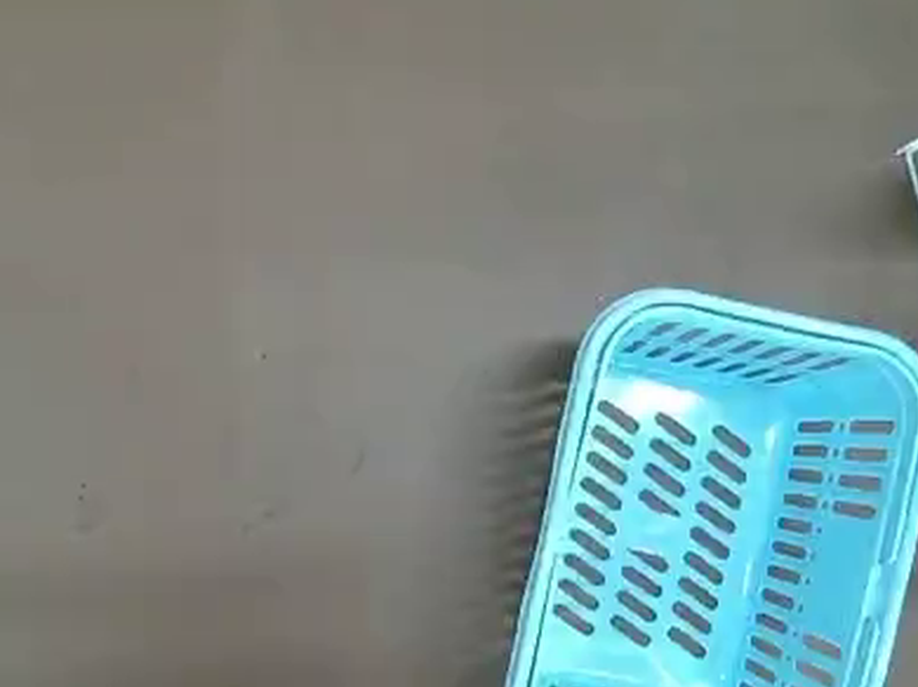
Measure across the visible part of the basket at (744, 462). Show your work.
Physical size ≈ 19.6 cm
Edges: (546, 517), (902, 596)
Size in pixels = √((902 − 546)² + (596 − 517)²) = 365 px
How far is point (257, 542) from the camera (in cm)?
63.3
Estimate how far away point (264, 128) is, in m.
0.618
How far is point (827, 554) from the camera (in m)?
0.554
